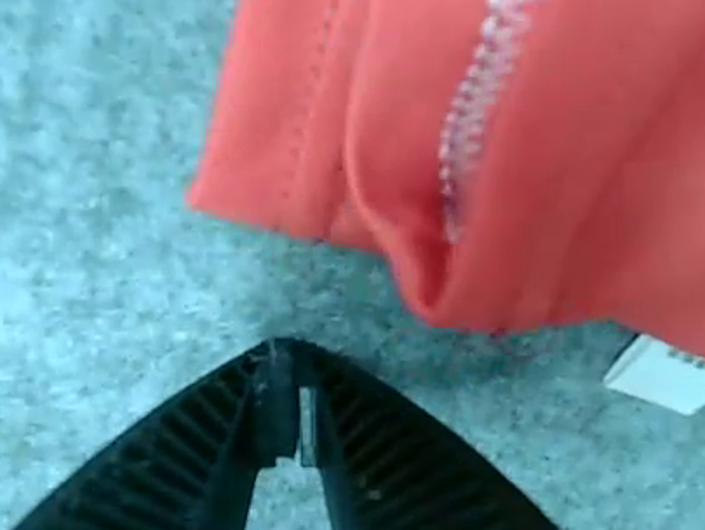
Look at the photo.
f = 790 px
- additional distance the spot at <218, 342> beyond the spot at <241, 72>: 2.2 cm
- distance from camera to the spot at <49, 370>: 11.7 cm
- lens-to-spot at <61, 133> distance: 9.8 cm
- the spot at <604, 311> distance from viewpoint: 11.5 cm
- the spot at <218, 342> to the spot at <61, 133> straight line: 3.7 cm
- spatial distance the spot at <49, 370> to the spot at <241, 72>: 5.5 cm
